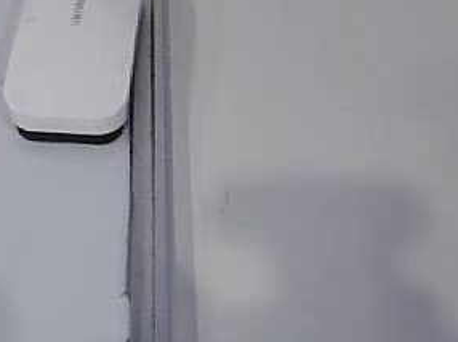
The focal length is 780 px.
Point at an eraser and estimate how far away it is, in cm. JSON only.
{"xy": [80, 35], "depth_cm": 40.3}
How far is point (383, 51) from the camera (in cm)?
42.6
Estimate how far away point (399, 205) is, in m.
0.366
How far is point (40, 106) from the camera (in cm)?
37.6
